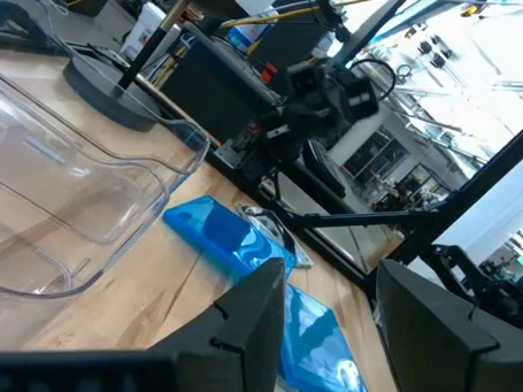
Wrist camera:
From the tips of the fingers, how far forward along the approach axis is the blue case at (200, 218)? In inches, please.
12.9 inches from the fingertips.

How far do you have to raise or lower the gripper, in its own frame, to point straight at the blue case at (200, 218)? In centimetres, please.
Move the gripper 10.9 centimetres down.

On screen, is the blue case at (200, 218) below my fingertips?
No.

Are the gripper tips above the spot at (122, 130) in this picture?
No.

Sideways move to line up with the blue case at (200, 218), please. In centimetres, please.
Maybe 13.2 centimetres left.

